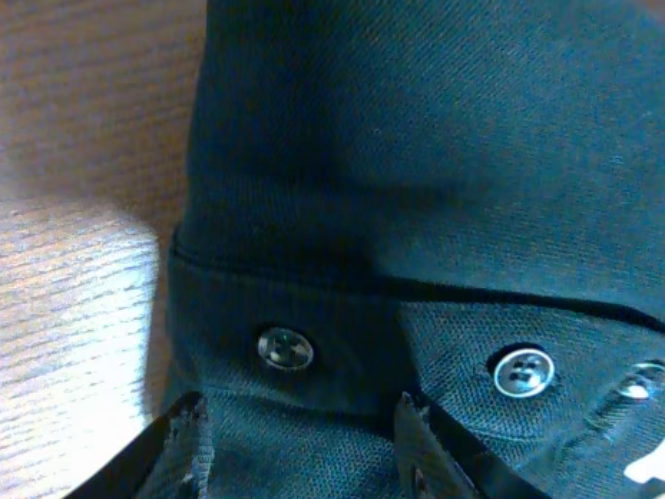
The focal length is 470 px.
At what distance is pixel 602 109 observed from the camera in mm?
105

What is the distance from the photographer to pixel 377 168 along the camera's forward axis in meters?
0.094

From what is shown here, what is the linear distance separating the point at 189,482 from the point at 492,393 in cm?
6.3

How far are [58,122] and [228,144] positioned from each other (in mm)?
57

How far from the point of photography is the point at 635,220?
4.26 inches

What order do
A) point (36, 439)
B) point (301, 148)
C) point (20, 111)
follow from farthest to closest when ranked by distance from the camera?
point (36, 439) > point (20, 111) > point (301, 148)

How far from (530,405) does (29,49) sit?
148mm

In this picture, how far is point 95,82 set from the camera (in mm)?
120

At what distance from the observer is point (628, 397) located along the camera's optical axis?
0.117 m

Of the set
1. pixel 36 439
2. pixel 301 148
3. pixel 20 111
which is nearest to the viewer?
pixel 301 148

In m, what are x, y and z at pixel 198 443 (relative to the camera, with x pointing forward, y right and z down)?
(0.086, -0.025, 0.037)

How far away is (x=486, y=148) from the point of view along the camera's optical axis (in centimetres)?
9.7

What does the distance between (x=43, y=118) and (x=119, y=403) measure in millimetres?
89

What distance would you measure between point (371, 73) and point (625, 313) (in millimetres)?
79

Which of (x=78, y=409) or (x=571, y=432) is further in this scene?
(x=78, y=409)

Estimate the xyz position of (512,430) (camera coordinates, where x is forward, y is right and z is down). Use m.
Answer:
(0.105, 0.040, 0.040)

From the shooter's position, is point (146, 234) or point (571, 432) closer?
point (571, 432)

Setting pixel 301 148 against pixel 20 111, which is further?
pixel 20 111

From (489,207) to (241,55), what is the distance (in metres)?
0.060

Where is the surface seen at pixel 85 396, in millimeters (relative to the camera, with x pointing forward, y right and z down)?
(142, -78, 46)

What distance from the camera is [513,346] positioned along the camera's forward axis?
0.322ft

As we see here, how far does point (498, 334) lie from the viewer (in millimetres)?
97

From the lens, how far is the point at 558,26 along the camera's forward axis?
9.9 cm
